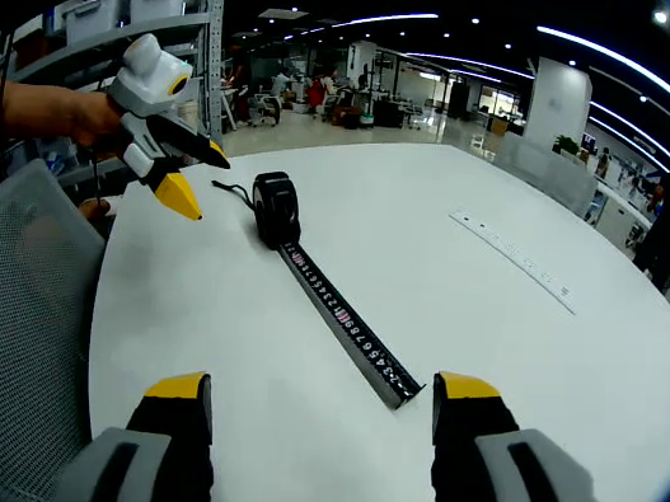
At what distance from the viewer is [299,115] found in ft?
15.898

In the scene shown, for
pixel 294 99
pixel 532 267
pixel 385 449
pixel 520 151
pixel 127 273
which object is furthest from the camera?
pixel 294 99

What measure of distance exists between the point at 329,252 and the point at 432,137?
16.233ft

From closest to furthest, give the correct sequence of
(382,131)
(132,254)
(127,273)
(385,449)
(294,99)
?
(385,449) < (127,273) < (132,254) < (382,131) < (294,99)

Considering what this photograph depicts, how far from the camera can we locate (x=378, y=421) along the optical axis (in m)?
0.179

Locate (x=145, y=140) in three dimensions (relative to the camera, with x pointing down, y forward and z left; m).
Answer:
(-0.103, 0.188, 0.175)

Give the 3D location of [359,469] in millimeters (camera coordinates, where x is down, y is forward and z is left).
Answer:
(157, 146, -19)

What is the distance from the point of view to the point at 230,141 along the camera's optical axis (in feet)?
10.687

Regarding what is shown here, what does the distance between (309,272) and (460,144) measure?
16.557 ft

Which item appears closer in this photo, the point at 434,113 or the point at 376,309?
the point at 376,309

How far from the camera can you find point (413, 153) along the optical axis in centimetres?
83.2

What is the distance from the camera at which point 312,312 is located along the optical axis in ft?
0.876

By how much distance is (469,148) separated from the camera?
13.856 ft

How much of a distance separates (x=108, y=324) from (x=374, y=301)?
300 mm

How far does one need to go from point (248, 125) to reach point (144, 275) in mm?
4515

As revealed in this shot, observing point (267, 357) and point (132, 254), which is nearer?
point (267, 357)

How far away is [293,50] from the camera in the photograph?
486.2 cm

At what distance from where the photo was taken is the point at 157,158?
0.186m

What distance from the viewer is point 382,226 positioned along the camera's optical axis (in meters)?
0.415

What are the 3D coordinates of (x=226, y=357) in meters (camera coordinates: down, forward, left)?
(0.095, 0.211, 0.095)

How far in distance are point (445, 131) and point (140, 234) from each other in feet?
17.760

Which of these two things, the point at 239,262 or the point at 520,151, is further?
the point at 520,151

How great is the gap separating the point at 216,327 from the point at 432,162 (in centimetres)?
77.1
